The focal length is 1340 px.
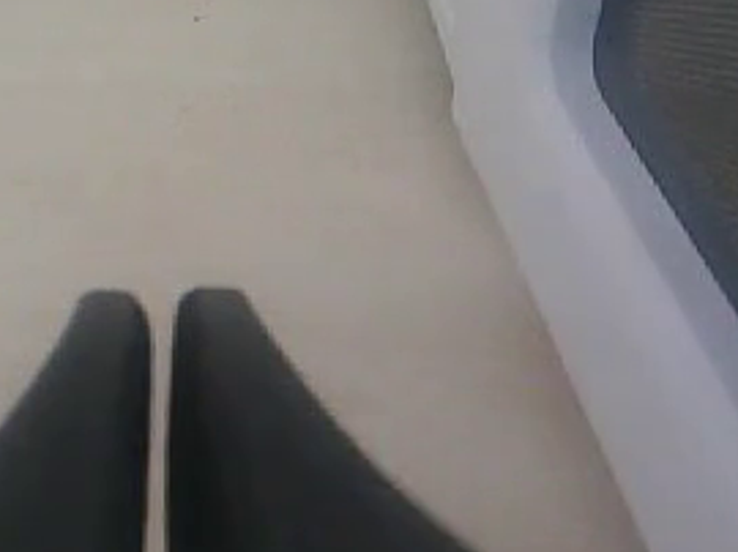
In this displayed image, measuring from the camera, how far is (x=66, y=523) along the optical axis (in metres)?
0.078

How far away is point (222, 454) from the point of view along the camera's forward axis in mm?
89

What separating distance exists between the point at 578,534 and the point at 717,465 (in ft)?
0.213

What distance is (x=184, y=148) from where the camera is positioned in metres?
0.432

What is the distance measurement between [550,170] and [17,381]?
14.8 cm

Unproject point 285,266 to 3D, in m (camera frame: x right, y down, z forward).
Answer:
(-0.024, -0.003, 0.396)

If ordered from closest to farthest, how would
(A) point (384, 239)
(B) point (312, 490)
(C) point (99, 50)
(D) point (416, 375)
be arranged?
(B) point (312, 490) → (D) point (416, 375) → (A) point (384, 239) → (C) point (99, 50)

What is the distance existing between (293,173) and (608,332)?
136 millimetres

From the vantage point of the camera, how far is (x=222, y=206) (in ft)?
1.357

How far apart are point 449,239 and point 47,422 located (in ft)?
1.067

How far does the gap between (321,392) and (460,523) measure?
0.050 metres

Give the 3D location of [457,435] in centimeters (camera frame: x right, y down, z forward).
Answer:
(2.1, 4.0, 35.6)

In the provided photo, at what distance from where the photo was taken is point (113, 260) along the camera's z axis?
39.0 centimetres

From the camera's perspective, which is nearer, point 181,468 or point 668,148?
point 181,468

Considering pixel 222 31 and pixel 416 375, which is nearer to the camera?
pixel 416 375

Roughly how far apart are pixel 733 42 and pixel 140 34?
0.254m

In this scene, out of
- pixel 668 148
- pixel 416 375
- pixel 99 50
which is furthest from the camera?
pixel 99 50

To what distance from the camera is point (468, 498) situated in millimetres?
342

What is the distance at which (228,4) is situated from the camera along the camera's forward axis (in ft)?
1.645

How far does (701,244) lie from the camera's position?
303 millimetres

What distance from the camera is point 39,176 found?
41.5 cm

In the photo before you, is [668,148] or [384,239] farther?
[384,239]

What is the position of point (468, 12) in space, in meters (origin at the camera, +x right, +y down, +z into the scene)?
(0.032, -0.083, 0.427)
